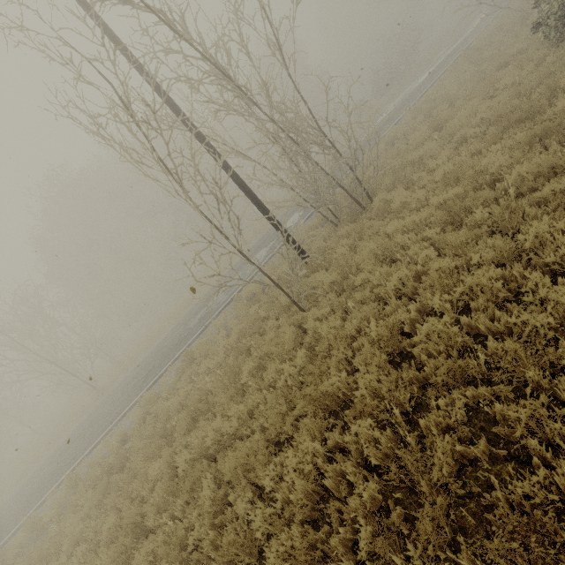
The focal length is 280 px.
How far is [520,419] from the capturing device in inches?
116

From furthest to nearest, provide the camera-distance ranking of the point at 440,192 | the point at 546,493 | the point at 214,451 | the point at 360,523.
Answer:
the point at 440,192 → the point at 214,451 → the point at 360,523 → the point at 546,493

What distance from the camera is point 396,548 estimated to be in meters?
3.11

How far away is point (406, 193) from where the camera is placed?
8.61 metres

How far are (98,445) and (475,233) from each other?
16.3 metres

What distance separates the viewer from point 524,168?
570 centimetres

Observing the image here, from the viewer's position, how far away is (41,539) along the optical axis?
377 inches

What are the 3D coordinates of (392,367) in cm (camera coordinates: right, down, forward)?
(187, 145, 480)

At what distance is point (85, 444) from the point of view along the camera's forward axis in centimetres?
1367

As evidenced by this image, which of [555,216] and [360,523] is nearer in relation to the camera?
[360,523]

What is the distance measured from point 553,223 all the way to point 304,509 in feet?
19.2

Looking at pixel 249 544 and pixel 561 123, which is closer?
pixel 249 544

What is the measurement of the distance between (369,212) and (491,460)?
8.70m

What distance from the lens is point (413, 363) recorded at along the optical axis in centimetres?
451

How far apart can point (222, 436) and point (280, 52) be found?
11.0m

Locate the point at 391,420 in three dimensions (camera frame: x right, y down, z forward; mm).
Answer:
(1534, 1944, 3975)

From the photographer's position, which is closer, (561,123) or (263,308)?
(561,123)

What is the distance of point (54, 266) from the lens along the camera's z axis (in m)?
31.4

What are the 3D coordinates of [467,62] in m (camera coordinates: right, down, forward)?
(10.79, -12.85, 16.48)

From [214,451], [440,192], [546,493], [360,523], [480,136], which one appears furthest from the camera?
[480,136]

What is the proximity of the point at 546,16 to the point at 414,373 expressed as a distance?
1336 centimetres

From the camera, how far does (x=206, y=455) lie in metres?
6.57

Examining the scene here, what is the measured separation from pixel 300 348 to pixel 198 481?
11.5 feet
